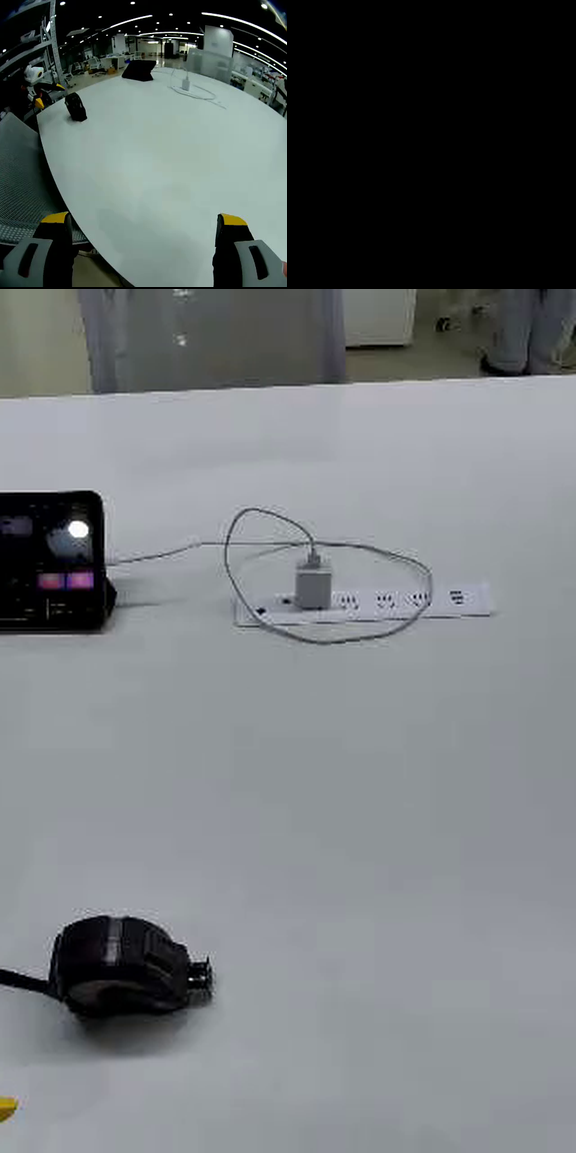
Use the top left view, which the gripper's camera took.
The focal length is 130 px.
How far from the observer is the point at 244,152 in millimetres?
249

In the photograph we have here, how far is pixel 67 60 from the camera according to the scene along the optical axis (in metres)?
3.740

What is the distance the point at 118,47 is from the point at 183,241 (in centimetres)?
598.8

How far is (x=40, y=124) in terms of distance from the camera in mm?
405

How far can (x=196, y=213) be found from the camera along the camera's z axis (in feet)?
0.545

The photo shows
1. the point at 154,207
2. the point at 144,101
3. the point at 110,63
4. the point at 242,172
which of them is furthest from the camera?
the point at 110,63

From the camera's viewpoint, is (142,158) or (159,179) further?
(142,158)

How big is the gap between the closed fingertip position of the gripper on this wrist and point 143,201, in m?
0.072

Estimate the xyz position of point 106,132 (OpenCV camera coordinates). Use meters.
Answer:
(-0.095, -0.028, 0.317)

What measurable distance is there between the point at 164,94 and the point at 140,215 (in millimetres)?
447

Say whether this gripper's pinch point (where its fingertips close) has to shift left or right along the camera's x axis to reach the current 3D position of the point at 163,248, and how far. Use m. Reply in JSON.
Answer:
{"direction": "right", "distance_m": 0.024}

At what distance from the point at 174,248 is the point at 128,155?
19.2 centimetres

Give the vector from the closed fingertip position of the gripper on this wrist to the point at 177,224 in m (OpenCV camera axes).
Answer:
(0.047, 0.051, 0.036)

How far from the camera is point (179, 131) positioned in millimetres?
307

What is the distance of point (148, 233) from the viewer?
15.0 cm

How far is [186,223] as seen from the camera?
0.156 meters

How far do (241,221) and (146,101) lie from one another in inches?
17.18

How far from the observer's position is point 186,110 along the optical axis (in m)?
0.385

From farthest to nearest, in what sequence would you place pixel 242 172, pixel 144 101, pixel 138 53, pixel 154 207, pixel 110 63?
pixel 138 53 → pixel 110 63 → pixel 144 101 → pixel 242 172 → pixel 154 207

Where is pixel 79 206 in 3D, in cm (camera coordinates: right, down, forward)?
(-11.3, 10.8, 18.0)

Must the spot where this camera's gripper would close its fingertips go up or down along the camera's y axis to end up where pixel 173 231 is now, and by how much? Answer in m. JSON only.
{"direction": "down", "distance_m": 0.058}

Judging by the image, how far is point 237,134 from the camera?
299mm

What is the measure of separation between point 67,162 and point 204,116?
1.328 ft

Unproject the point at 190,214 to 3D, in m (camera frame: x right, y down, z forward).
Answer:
(0.075, 0.110, 0.167)

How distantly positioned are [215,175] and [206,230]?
10.8 centimetres

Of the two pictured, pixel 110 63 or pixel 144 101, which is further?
pixel 110 63

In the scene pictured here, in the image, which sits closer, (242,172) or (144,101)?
(242,172)
